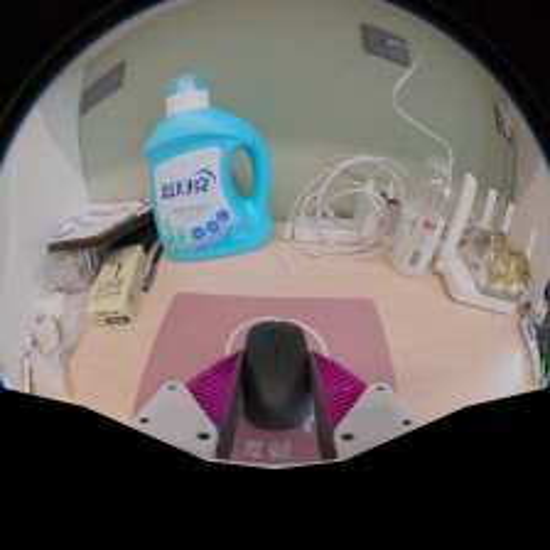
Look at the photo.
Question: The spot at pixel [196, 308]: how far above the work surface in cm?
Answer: It's 0.0 cm up.

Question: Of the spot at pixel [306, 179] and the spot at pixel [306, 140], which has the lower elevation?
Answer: The spot at pixel [306, 179] is lower.

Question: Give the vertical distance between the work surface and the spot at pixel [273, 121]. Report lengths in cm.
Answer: Its height is 19.3 cm.

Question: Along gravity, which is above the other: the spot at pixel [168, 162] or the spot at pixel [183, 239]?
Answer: The spot at pixel [168, 162] is higher.

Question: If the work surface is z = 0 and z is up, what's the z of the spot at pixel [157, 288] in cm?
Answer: Its height is 0.0 cm.

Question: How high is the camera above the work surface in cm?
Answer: The camera is at 19.8 cm.

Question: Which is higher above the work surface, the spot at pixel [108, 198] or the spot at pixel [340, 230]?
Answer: The spot at pixel [108, 198] is higher.

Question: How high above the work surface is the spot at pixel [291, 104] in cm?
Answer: It's 22.5 cm up.

